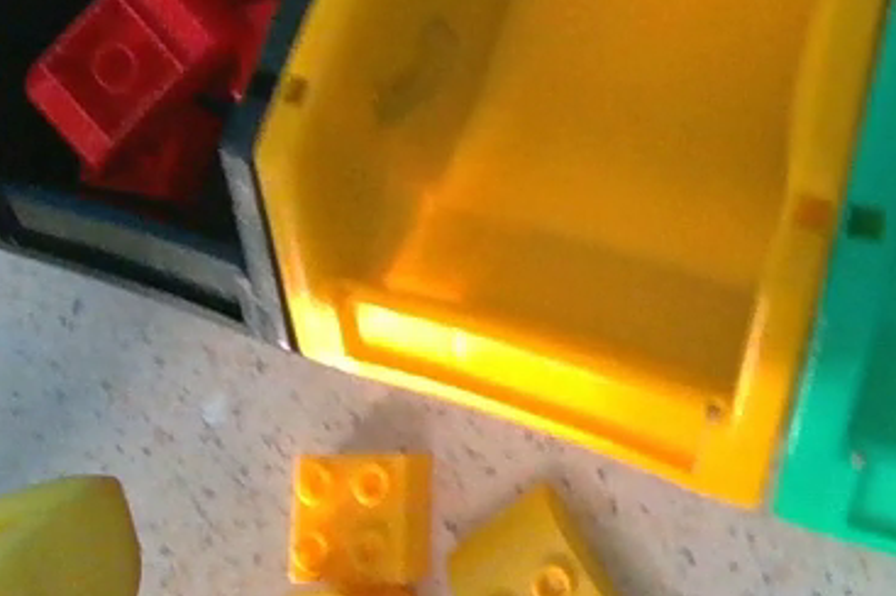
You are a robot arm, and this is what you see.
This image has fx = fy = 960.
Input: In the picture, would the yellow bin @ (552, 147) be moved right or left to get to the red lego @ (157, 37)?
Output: left
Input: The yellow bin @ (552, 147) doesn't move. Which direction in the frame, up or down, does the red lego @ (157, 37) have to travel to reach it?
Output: down
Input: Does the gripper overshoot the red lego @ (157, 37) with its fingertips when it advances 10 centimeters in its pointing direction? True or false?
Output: false
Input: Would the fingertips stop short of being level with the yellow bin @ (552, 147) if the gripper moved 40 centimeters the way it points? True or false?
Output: false
